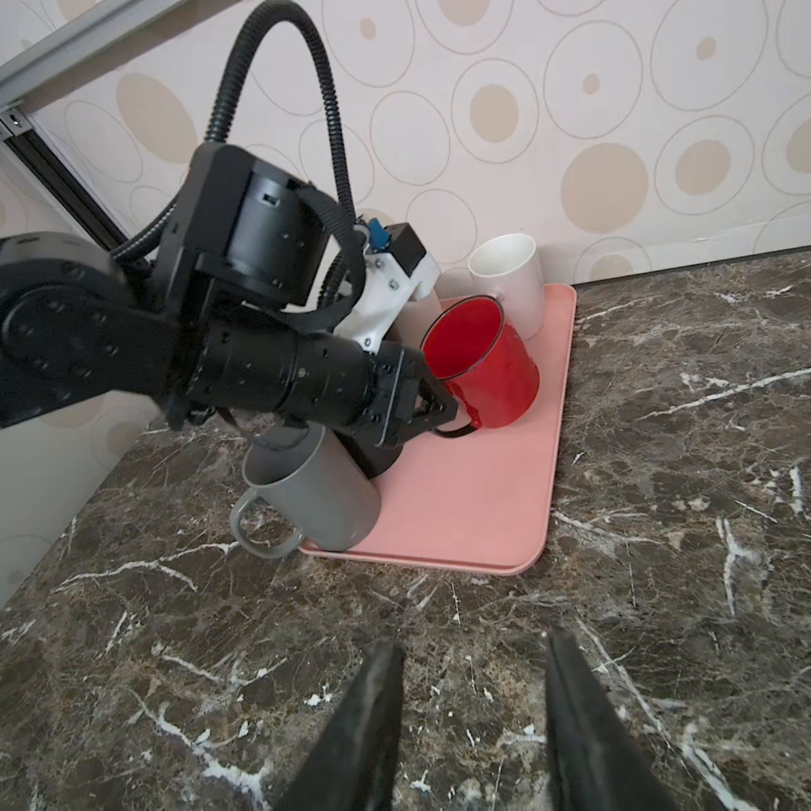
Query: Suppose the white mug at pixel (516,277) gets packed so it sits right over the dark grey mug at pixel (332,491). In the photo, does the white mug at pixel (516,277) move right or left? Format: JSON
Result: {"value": "left"}
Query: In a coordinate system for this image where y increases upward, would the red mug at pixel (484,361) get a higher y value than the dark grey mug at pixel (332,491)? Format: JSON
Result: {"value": "yes"}
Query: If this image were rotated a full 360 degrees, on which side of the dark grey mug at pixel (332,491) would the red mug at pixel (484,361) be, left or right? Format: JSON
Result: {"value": "right"}
